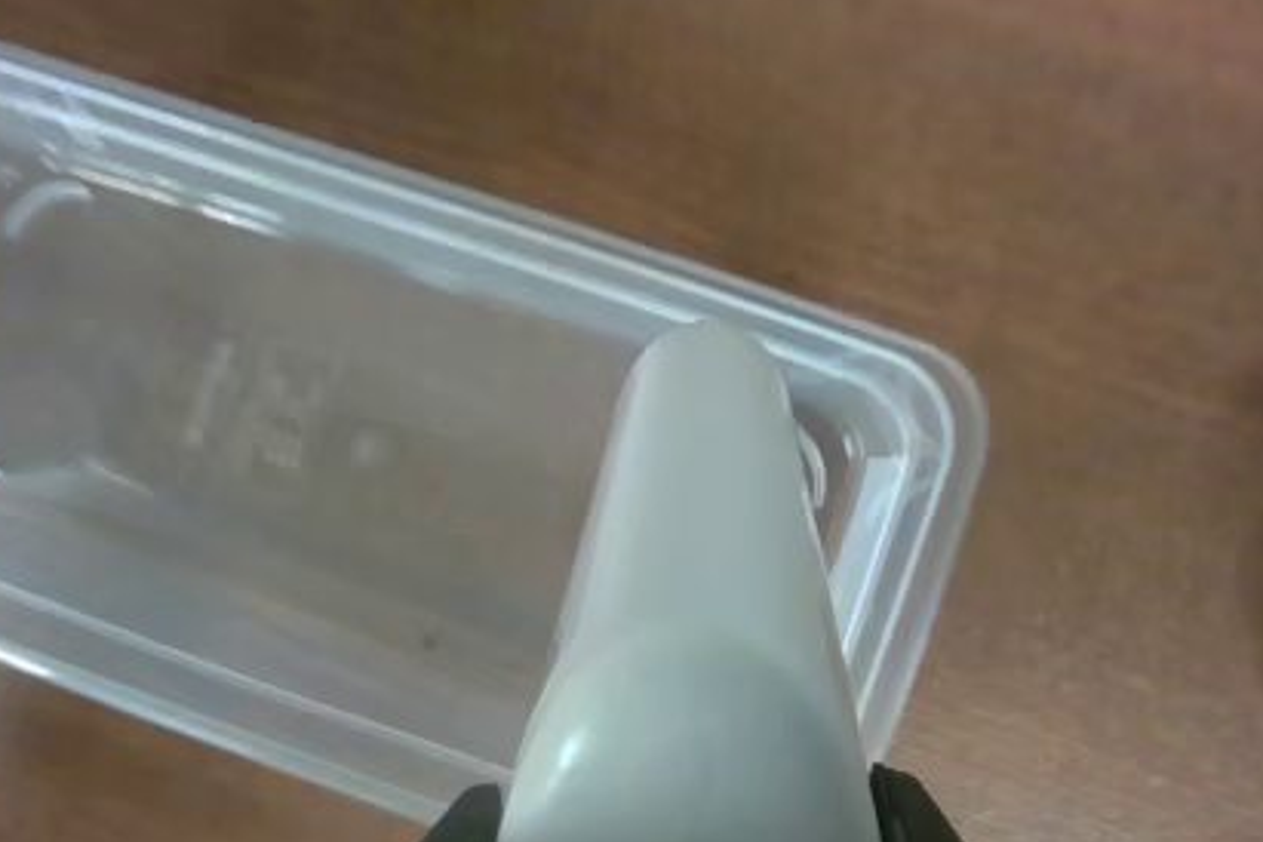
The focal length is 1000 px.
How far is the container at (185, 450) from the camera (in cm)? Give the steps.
Real size ≈ 19.5 cm
Edges: (169, 727), (353, 157)
Size in the image = √((353 − 169)² + (727 − 157)²) = 599 px
Depth = focal length × real size / size in the image = 1000 × 19.5 / 599 = 32.6 cm
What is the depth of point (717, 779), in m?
0.08
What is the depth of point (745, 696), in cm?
8.2
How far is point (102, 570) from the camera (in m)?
0.33
